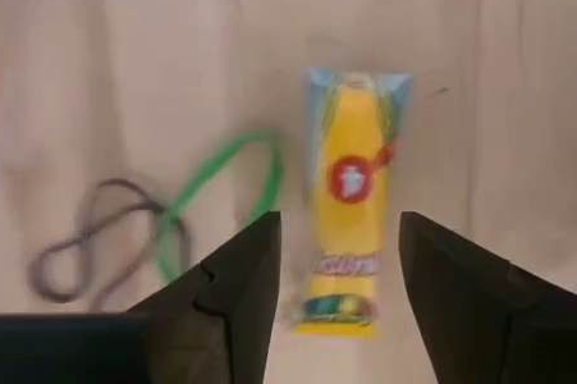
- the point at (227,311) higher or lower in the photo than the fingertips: lower
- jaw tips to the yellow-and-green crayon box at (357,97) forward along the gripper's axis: 1.2 inches
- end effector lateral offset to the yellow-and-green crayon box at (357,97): right by 0.2 inches
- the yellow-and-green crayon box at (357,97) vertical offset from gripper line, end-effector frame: up by 1.1 inches
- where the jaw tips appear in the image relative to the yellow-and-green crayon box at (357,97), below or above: below
